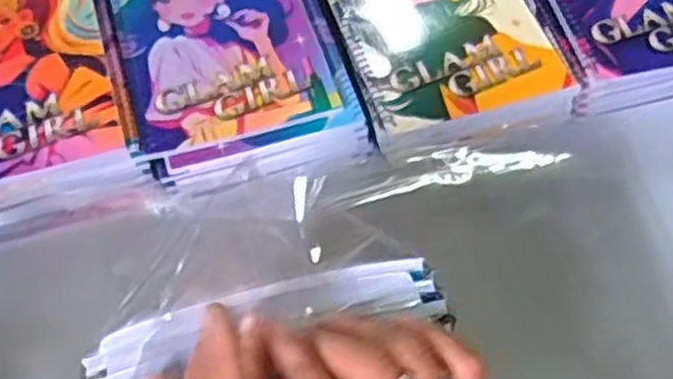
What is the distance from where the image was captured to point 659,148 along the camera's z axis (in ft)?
2.040

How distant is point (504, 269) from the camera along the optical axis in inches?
22.67

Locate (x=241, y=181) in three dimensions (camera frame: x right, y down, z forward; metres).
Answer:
(-0.071, -0.006, 0.570)

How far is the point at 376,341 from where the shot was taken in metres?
0.307

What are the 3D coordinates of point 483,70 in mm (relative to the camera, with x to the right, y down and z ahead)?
(110, -90, 583)

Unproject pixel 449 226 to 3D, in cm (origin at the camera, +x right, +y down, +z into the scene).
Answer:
(8.6, 2.8, 59.4)

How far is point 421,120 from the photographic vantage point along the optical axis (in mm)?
559

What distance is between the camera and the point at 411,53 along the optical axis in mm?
585

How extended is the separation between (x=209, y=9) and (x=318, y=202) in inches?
7.03

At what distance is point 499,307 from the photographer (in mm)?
565

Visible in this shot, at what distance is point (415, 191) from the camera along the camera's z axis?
0.606 meters

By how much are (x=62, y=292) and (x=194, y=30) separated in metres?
0.222

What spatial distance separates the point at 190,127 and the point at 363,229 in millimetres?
152

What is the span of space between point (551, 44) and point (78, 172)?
1.206ft

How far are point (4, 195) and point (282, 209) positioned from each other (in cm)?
19.8

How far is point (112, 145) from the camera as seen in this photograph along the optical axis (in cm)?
55.0

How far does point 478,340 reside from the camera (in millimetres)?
559
